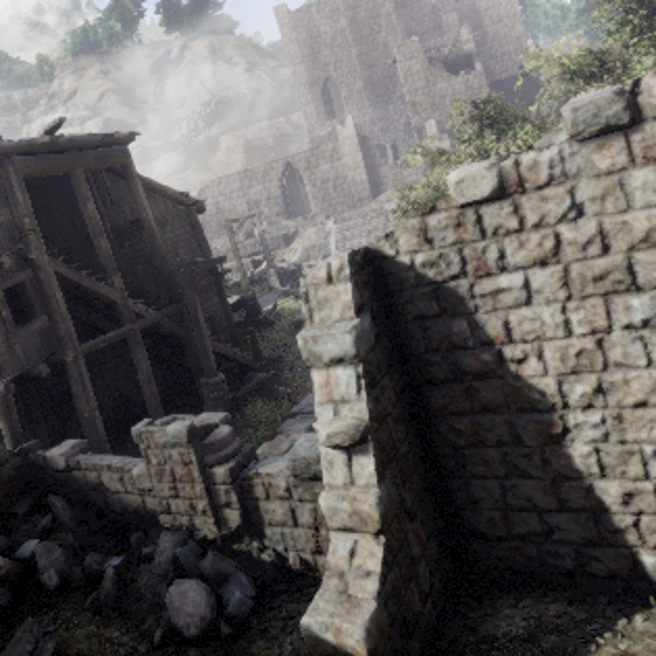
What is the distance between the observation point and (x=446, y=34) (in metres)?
61.3

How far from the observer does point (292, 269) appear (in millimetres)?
40796

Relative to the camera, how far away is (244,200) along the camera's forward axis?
4730 centimetres

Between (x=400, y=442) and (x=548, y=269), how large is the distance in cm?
294

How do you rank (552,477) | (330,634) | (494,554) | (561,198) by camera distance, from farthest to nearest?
(494,554) → (552,477) → (561,198) → (330,634)

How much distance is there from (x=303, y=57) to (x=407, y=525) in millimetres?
61406

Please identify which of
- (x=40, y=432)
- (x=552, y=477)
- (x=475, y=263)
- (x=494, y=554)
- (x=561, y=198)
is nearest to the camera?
(x=561, y=198)

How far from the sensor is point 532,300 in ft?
29.7

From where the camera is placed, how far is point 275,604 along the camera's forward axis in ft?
36.6

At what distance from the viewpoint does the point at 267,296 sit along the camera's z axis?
3611cm

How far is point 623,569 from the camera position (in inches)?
386

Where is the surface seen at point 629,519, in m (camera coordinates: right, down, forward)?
(3.68, 2.35, 9.54)

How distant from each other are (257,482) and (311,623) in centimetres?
413

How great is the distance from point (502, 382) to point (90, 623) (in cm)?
780

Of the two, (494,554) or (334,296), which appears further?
(494,554)

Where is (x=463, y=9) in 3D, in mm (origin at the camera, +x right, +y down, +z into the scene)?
(11868, -28967, 61006)

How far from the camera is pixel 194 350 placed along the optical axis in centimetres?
2066

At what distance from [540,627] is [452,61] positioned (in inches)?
2224

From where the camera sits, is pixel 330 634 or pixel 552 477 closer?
pixel 330 634

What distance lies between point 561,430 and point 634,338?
1.52 meters

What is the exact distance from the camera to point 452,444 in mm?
10158

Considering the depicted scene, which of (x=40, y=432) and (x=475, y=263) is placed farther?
(x=40, y=432)

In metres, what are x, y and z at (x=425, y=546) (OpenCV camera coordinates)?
(1.22, 2.90, 9.73)
